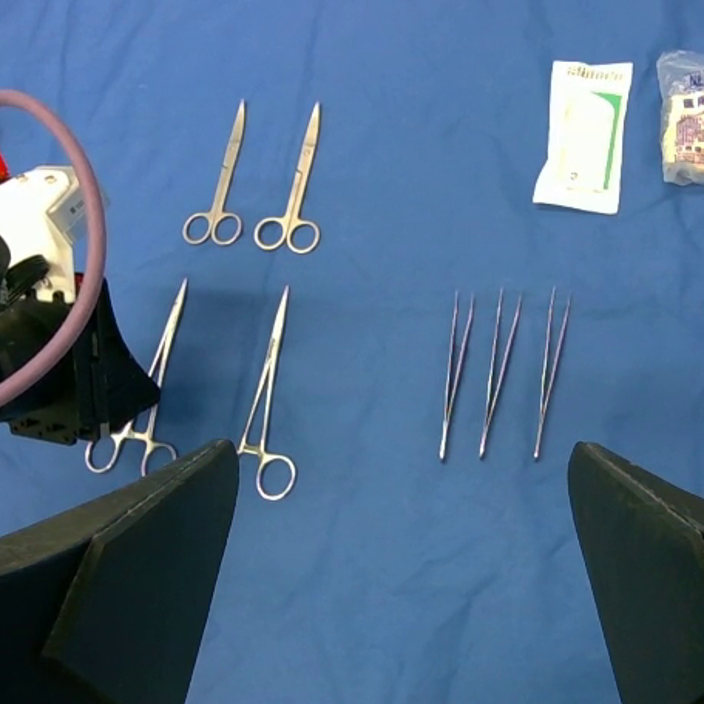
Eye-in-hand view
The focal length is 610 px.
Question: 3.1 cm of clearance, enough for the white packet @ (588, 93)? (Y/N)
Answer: N

